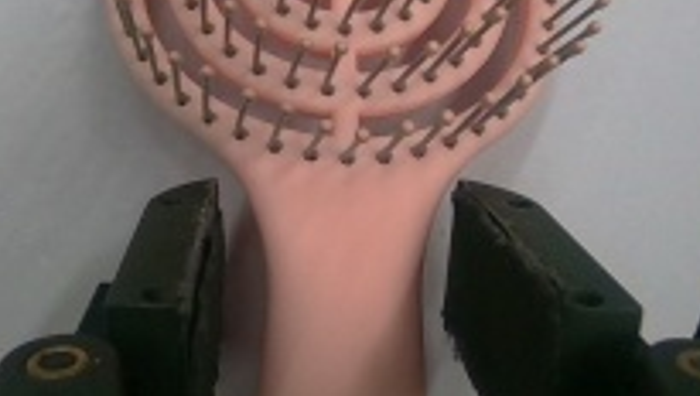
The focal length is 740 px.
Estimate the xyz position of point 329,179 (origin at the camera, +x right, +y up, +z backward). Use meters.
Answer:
(-0.003, 0.002, -0.091)

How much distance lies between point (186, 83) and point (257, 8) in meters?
0.01

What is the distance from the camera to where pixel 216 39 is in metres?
0.09

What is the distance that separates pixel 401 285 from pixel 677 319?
2.49 inches

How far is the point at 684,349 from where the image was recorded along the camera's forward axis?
7.3 centimetres

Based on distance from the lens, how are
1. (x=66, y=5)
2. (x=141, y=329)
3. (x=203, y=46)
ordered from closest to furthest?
(x=141, y=329)
(x=203, y=46)
(x=66, y=5)

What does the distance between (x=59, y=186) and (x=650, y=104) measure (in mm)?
102

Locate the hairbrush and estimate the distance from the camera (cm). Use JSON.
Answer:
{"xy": [353, 42], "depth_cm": 9.2}

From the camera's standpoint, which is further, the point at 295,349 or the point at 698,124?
the point at 698,124

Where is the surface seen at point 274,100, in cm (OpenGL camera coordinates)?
(-0.9, 1.2, -9.0)

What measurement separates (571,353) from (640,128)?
0.239 ft

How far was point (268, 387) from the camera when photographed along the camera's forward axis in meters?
0.09

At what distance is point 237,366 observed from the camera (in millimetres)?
100

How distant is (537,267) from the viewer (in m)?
0.08

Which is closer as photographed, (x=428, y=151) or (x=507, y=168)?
(x=428, y=151)

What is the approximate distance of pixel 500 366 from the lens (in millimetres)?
84

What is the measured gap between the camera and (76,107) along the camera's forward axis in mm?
120

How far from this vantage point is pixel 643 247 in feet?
0.43
